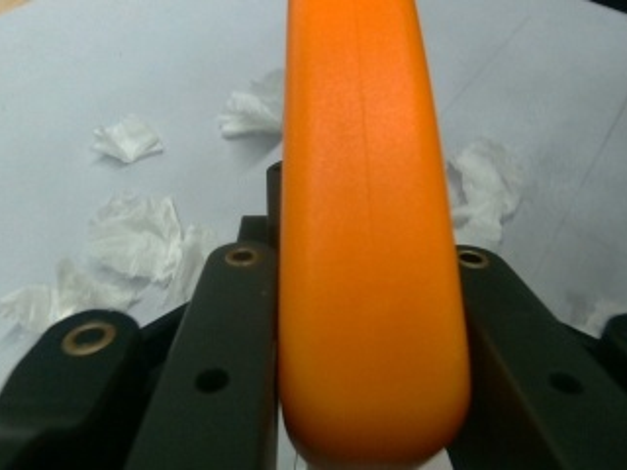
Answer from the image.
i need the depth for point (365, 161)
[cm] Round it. 8cm
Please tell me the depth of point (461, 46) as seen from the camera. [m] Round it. 0.32m
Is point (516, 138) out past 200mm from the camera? Yep
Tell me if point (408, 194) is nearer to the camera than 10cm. Yep
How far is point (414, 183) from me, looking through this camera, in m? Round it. 0.08m
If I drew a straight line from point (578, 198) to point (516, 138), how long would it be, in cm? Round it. 5cm
